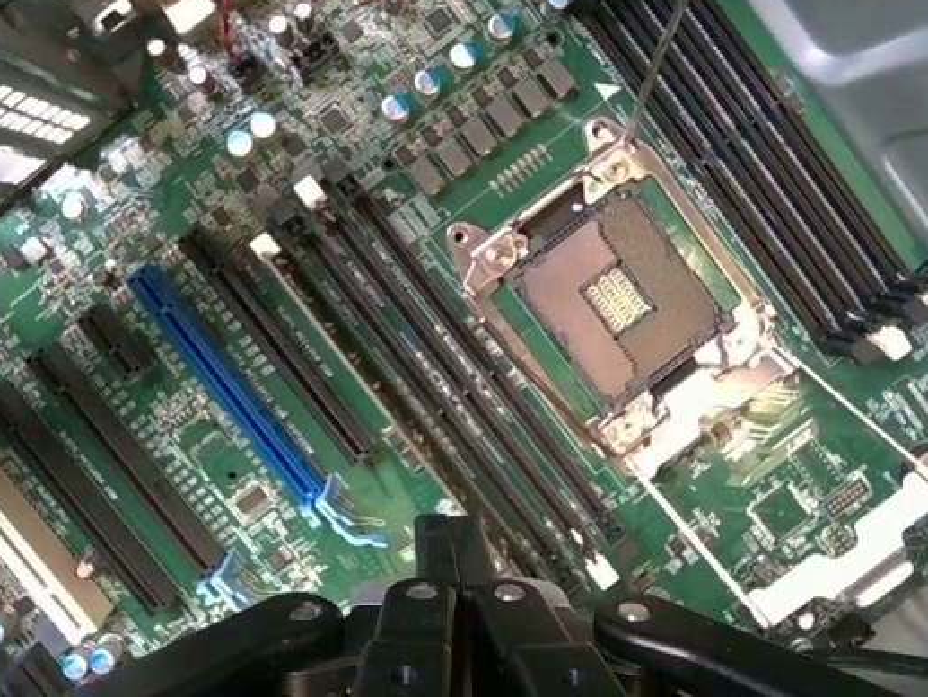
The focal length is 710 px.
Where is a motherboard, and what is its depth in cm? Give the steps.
Location: (390, 266)
Edge pixels: (62, 660), (804, 89)
Size in the image = √((804 − 62)² + (660 − 89)²) = 936 px
Actual size ≈ 30.5 cm
Depth = focal length × actual size / size in the image = 710 × 30.5 / 936 = 23.1 cm
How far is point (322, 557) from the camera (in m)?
0.233
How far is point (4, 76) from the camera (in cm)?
16.0
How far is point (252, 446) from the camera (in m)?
0.221
